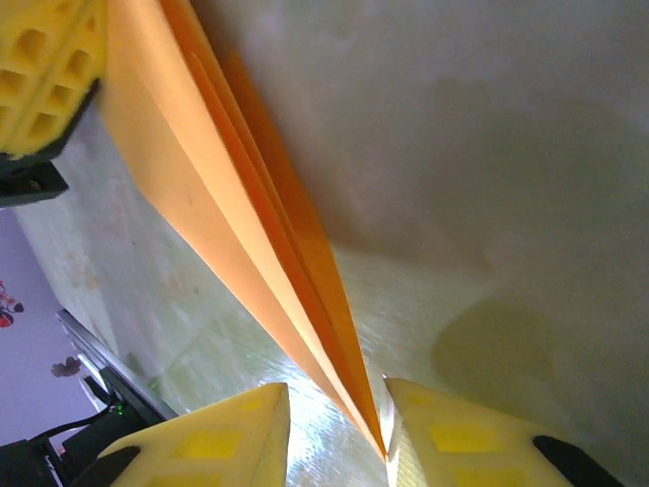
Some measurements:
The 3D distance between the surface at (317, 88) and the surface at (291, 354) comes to 8 cm.
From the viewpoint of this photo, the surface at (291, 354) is 12 cm away.
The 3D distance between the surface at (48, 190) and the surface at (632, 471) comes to 20 cm.
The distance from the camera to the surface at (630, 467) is 6 cm.
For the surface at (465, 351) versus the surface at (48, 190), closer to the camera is the surface at (465, 351).
